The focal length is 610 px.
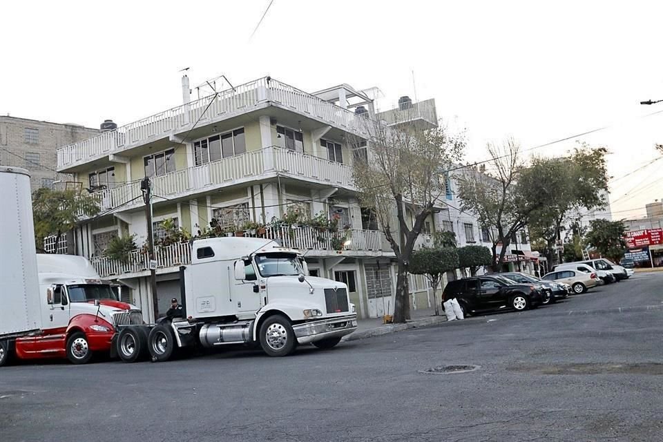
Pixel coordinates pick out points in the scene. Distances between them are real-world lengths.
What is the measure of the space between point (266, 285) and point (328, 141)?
14.4m

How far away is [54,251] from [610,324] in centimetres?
2505

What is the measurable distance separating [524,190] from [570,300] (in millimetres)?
7339

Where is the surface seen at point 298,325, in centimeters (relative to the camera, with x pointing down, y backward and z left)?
(250, -1457, 80)

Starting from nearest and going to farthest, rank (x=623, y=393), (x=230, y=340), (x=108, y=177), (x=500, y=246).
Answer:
(x=623, y=393) → (x=230, y=340) → (x=108, y=177) → (x=500, y=246)

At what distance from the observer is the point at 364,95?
28328 mm

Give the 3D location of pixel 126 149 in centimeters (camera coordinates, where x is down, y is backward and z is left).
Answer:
(-325, -2770, 930)

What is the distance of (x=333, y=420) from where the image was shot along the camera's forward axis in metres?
6.70

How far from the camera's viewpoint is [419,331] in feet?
63.2

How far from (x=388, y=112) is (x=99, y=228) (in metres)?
15.6

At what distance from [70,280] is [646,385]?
1626cm

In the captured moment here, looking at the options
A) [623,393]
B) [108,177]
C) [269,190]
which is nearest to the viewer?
[623,393]

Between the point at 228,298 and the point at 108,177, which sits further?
the point at 108,177

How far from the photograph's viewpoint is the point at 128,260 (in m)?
26.8

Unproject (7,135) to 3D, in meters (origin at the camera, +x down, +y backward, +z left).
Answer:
(-6.14, -43.94, 23.30)

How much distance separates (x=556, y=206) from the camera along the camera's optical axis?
33125mm

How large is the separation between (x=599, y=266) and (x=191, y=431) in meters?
39.5

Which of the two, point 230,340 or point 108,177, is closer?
point 230,340

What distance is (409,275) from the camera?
109 ft

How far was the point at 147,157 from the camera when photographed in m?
28.3

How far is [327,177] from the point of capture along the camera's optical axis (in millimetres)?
26078

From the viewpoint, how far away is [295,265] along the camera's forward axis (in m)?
16.3
